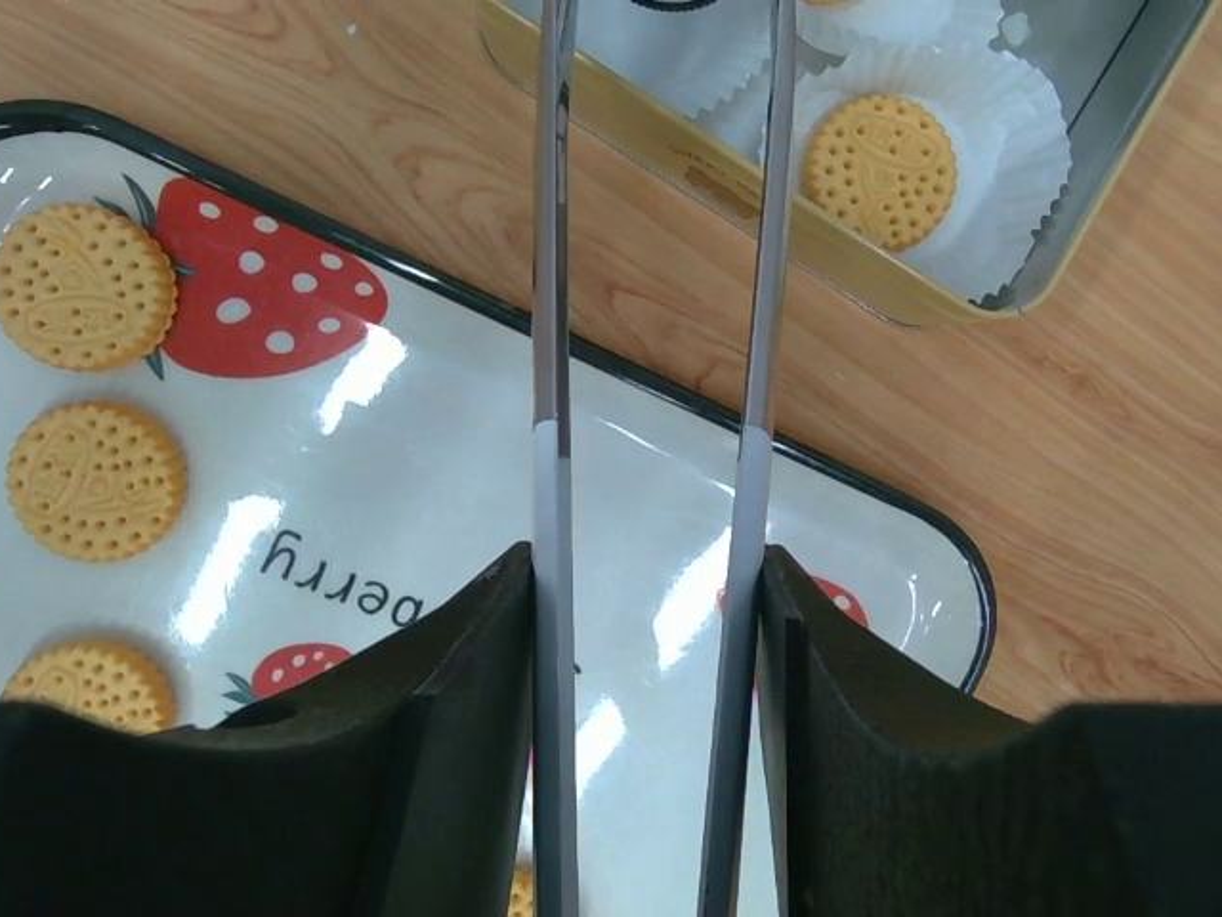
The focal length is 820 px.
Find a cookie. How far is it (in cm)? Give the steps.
Pixel: (81, 272)
Endpoints: (81, 205), (81, 369)
Size in the image = 369 - 205 = 164 px
Real size ≈ 4.7 cm
Depth = focal length * real size / size in the image = 820 * 4.7 / 164 = 23.5 cm
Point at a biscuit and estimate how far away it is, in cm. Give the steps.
Pixel: (879, 153)
Endpoints: (822, 123), (947, 207)
Size in the image = sqrt((947 - 822)^2 + (207 - 123)^2) = 151 px
Real size ≈ 4.7 cm
Depth = focal length * real size / size in the image = 820 * 4.7 / 151 = 25.5 cm
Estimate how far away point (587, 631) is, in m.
0.274
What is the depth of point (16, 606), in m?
0.251
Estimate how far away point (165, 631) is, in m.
0.258
